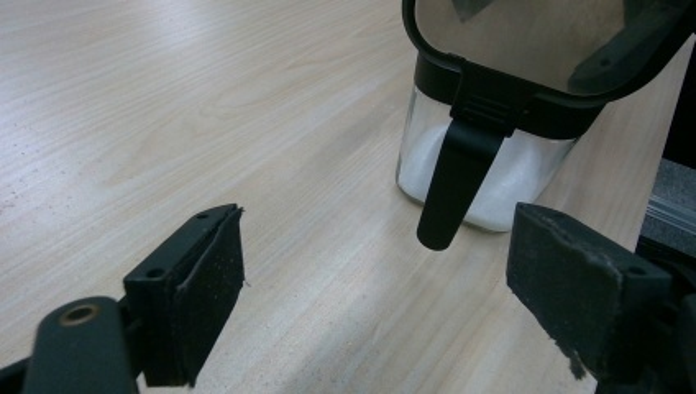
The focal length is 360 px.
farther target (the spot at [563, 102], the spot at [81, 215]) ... spot at [81, 215]
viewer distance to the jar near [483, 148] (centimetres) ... 12
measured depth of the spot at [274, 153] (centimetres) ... 22
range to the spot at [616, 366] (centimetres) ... 7
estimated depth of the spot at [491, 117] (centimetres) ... 12
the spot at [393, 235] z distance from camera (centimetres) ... 18
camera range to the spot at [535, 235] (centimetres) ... 9
